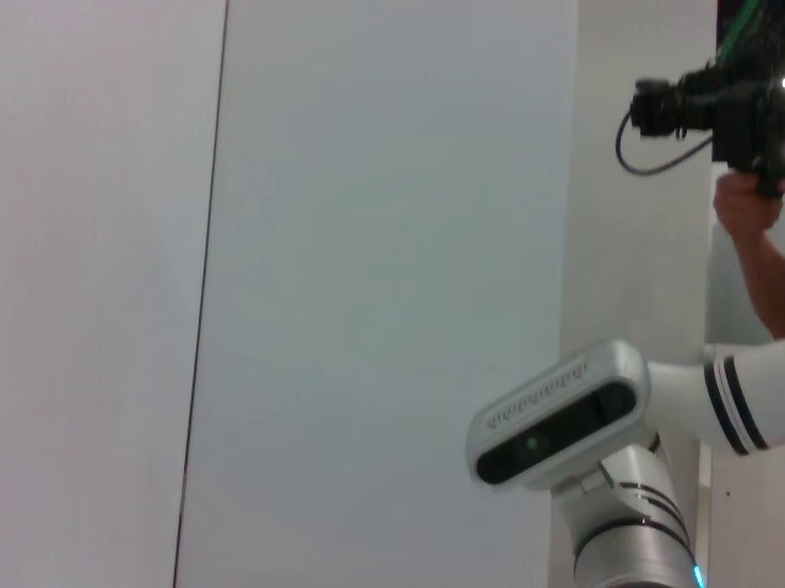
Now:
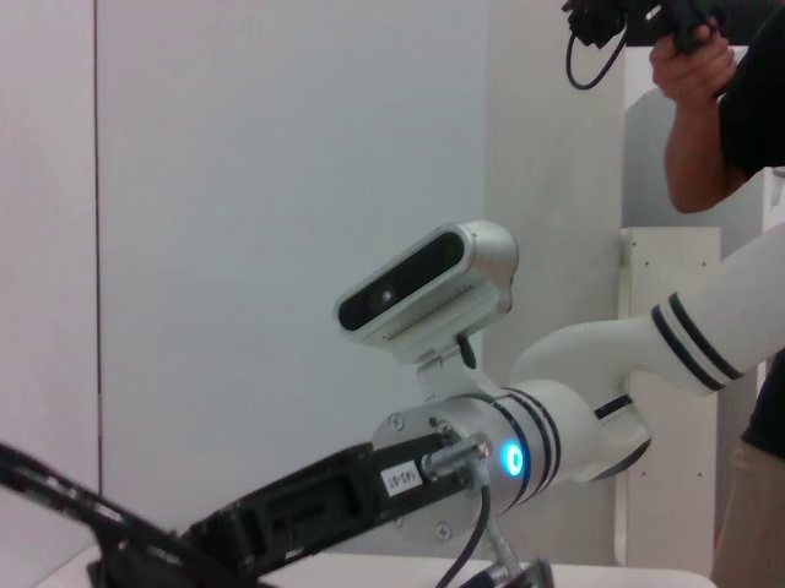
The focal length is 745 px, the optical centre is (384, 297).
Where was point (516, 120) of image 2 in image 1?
[599, 232]
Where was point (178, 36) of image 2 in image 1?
[287, 148]
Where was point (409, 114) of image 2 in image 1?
[491, 224]
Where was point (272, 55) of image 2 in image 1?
[369, 168]
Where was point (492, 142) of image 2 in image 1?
[573, 252]
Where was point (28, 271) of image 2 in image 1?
[138, 349]
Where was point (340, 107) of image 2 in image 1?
[427, 215]
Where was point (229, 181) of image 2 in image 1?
[321, 278]
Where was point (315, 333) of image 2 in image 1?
[390, 426]
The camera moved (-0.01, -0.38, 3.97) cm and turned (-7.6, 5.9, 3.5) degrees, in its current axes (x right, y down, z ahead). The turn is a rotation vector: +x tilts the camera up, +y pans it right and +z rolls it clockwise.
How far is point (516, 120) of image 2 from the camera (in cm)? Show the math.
Match in image 1: (599, 232)
Lens distortion: small
Corrected for the turn = (599, 232) rotated by (7.6, -5.9, -3.5) degrees = (514, 123)
Disparity in y = 123 - 120 = 3 px, too small to triangulate
Estimated depth ~ 170.8 cm
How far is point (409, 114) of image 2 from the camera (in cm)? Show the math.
Match in image 1: (491, 224)
Lens distortion: small
Corrected for the turn = (491, 224) rotated by (7.6, -5.9, -3.5) degrees = (407, 119)
Disparity in y = 119 - 114 = 5 px, too small to triangulate
Estimated depth ~ 76.2 cm
